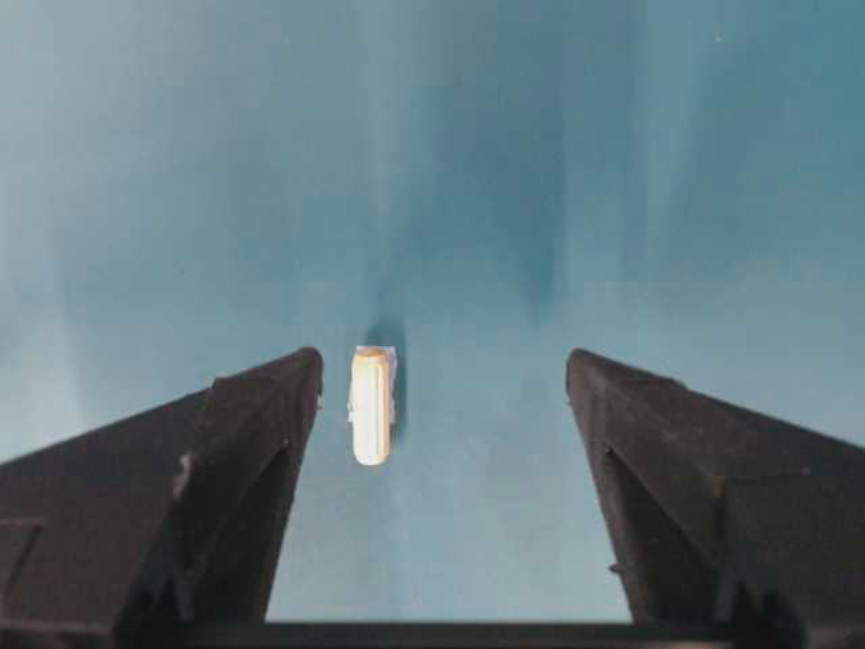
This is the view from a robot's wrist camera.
The rod sits 0.172 meters from the camera.
From the lens, the table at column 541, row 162 is about 0.167 meters away.
Taking its longest dimension, the rod measures about 0.024 meters.
